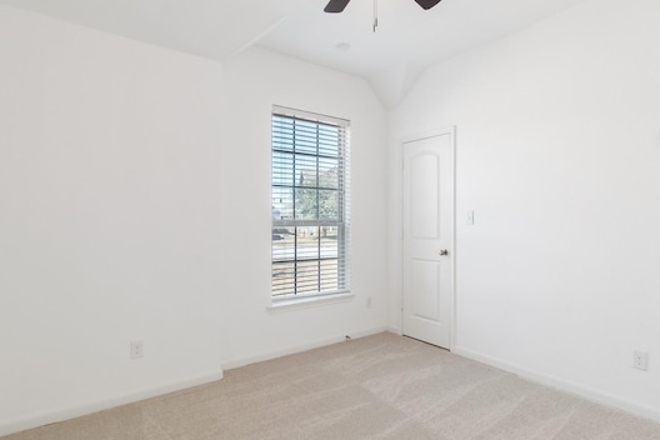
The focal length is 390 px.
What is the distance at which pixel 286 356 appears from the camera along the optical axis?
3.56 metres

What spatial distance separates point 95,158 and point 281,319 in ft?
6.44

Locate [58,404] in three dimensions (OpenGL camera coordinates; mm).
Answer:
(-1659, -1129, -2478)

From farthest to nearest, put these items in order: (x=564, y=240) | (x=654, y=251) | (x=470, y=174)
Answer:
(x=470, y=174) → (x=564, y=240) → (x=654, y=251)

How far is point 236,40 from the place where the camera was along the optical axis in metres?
2.86

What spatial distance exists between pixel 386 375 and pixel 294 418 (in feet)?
3.03

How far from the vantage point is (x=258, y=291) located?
348cm

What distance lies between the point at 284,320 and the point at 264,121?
71.2 inches

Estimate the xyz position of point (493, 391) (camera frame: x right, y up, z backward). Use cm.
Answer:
(117, -123, -274)

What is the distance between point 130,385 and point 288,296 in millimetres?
1434

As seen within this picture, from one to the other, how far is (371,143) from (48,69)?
279cm

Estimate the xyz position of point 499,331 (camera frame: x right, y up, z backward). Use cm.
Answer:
(142, -94, -321)

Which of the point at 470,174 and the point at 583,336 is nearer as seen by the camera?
the point at 583,336

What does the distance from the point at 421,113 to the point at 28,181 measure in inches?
126

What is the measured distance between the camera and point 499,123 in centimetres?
322

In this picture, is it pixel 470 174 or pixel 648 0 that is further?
pixel 470 174

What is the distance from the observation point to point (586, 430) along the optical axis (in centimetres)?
221

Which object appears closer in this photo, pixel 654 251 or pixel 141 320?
pixel 654 251

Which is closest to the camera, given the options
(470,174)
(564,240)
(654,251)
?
(654,251)

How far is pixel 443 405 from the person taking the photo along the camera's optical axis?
8.36 ft

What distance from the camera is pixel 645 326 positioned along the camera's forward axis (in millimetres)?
2374

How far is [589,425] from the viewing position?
2264 millimetres

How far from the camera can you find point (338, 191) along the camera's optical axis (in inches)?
160
